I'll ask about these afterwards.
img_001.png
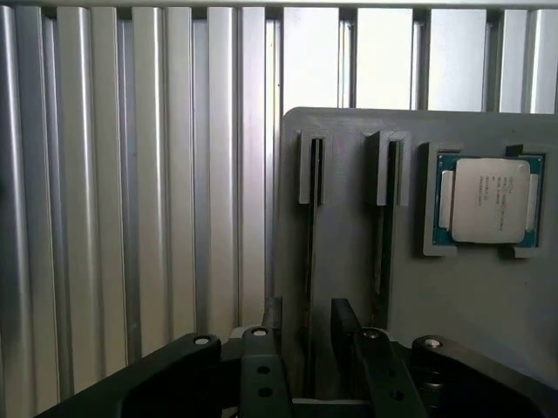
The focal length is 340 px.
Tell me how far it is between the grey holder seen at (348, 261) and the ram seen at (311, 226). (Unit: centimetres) 3.4
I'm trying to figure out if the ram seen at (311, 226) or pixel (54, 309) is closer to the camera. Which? ram seen at (311, 226)
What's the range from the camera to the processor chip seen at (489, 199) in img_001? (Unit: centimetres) 16.8
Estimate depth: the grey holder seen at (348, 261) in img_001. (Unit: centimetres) 18.4
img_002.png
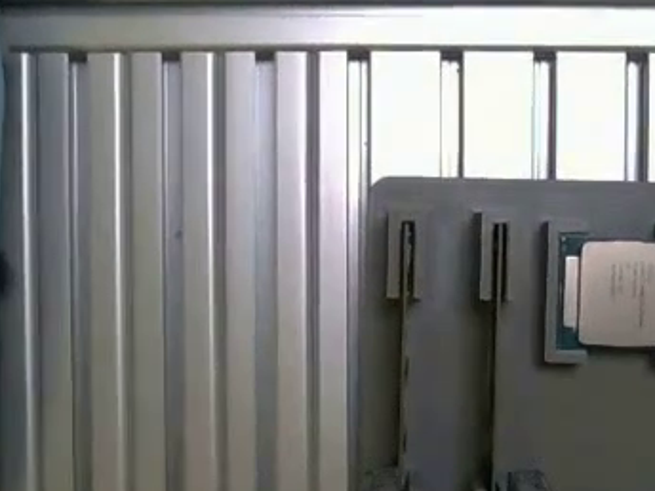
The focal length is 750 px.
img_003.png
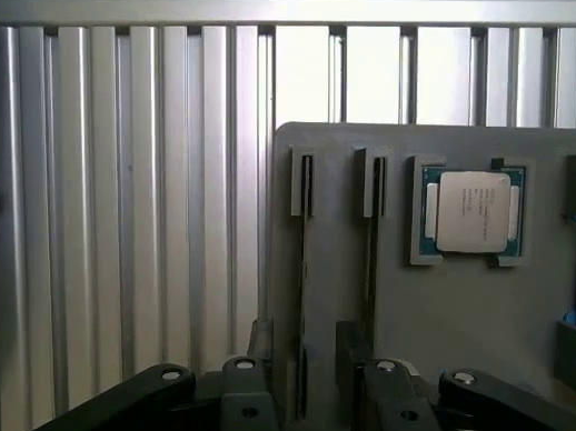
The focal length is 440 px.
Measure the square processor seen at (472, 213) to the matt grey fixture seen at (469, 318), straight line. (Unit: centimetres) 6.1
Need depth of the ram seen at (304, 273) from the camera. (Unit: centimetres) 22.8
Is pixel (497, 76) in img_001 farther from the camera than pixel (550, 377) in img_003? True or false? False
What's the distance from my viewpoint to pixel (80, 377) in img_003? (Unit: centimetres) 24.8
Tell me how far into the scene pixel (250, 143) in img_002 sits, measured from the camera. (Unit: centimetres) 32.9
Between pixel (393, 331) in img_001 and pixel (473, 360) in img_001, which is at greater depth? pixel (393, 331) in img_001
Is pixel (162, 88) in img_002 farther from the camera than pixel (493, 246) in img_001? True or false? True
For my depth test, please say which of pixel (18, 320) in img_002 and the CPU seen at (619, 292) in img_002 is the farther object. pixel (18, 320) in img_002
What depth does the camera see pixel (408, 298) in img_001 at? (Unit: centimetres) 18.6
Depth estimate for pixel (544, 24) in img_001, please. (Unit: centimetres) 18.5
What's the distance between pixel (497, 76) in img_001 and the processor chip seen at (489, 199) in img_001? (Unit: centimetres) 7.4
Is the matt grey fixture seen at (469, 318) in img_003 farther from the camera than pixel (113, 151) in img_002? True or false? False
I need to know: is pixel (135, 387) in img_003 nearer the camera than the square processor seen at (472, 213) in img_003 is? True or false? True
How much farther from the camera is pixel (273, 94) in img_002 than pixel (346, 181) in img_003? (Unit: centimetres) 9.0
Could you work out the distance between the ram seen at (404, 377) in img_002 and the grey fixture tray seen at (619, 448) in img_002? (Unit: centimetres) 9.6
